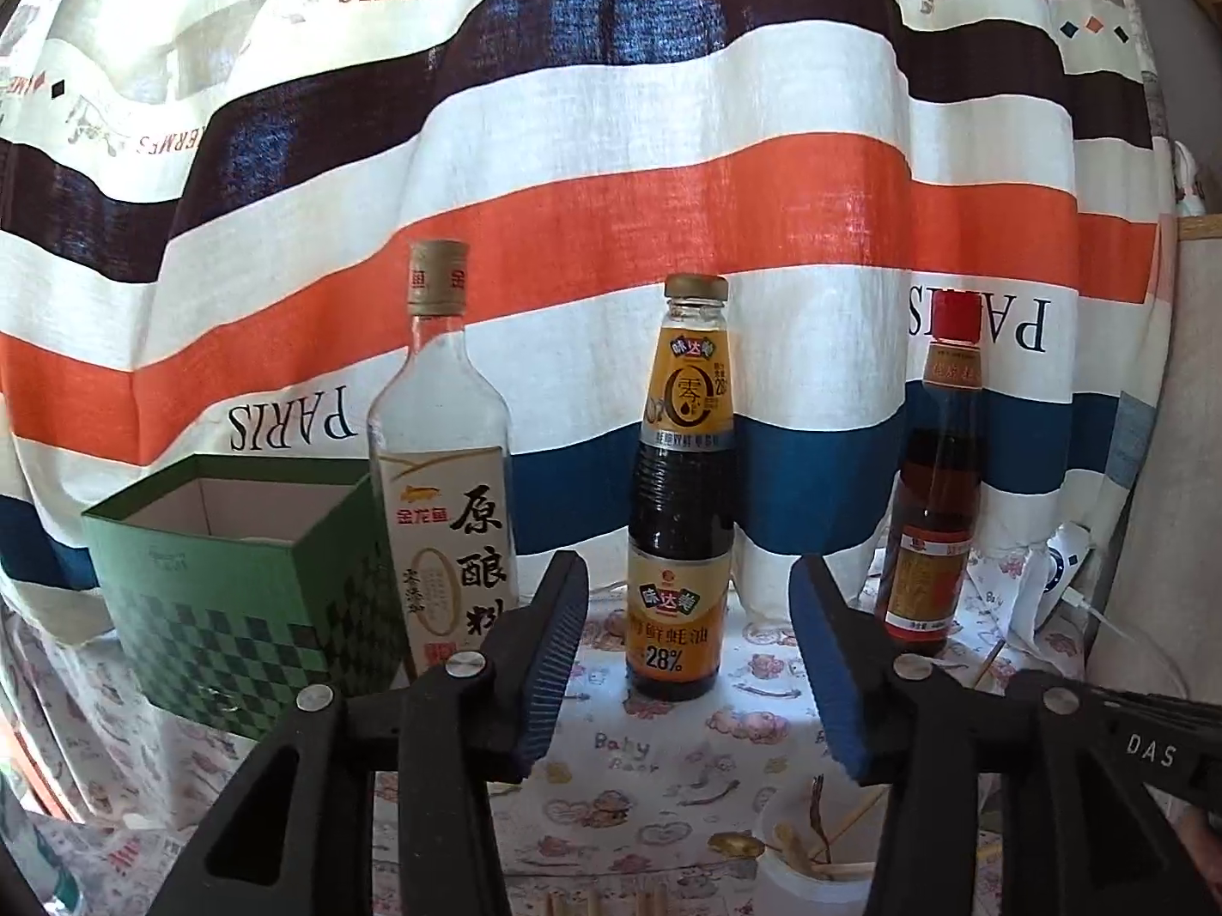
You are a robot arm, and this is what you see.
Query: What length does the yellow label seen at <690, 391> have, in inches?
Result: It's about 2.4 in long.
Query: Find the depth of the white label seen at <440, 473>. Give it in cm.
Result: I'd estimate 21.7 cm.
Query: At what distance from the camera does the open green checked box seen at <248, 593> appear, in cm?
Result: About 16.7 cm from the camera.
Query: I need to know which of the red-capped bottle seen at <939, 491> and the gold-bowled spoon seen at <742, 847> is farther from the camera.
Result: The red-capped bottle is the more distant one.
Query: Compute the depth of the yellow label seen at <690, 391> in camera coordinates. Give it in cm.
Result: Close to 25.9 cm.
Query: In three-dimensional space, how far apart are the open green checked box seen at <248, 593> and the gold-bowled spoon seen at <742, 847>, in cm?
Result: My estimate is 25.7 cm.
